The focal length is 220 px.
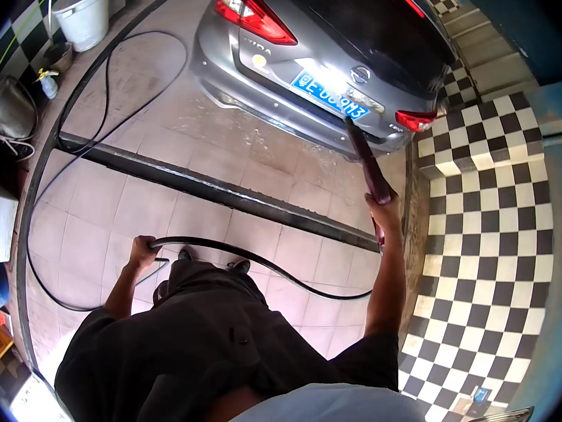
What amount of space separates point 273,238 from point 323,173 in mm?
661

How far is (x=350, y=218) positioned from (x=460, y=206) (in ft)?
5.451

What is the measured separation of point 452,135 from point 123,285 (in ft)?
10.278

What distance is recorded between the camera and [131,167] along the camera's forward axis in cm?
111.8

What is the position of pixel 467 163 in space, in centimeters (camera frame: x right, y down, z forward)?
(231.7, -59.1, 189.8)

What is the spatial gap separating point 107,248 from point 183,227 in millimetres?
523

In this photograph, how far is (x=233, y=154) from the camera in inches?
56.36

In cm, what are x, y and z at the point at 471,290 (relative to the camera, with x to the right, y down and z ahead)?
(232.5, 94.8, 171.8)

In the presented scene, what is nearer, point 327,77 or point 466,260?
point 327,77

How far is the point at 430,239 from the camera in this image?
2368 millimetres

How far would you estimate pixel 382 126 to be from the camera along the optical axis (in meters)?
1.112

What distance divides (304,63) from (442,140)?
228.7cm

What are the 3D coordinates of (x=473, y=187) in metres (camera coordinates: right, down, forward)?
(2.412, -0.306, 1.895)

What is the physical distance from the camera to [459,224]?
79.84 inches

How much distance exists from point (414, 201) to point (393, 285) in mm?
2357

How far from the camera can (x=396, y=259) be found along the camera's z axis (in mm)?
392

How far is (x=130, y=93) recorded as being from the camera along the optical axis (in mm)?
1071

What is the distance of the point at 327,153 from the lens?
170.1 cm

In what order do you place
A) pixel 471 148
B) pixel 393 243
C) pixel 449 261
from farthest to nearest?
pixel 449 261
pixel 471 148
pixel 393 243

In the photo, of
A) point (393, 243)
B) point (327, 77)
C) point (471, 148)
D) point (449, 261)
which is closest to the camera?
point (393, 243)

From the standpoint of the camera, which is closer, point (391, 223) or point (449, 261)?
point (391, 223)

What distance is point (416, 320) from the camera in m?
2.134
